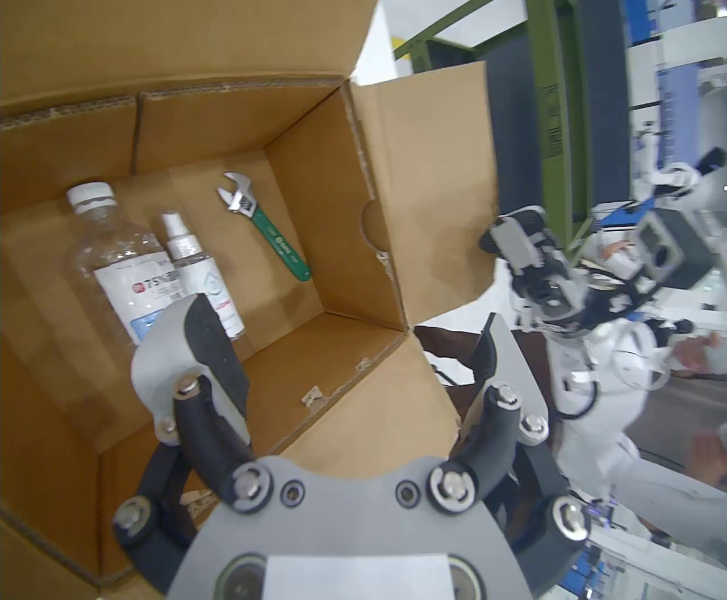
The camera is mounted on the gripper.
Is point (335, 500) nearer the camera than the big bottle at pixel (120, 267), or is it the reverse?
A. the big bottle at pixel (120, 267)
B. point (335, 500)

B.

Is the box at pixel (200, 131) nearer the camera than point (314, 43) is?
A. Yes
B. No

B.

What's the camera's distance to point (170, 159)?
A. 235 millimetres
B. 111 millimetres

A.

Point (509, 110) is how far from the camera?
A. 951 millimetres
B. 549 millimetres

A.

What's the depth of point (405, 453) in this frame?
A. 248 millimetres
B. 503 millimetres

A.

